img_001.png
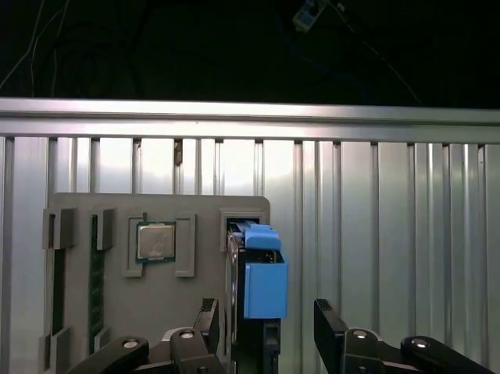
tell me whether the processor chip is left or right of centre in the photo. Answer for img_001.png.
left
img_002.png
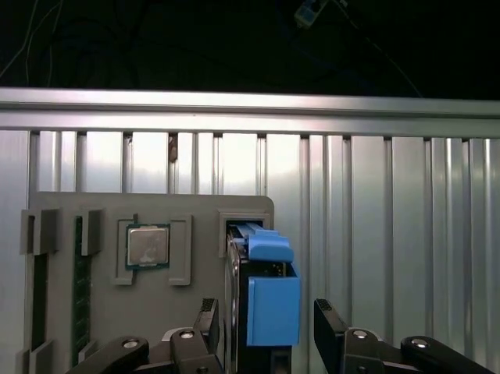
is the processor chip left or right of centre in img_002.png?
left
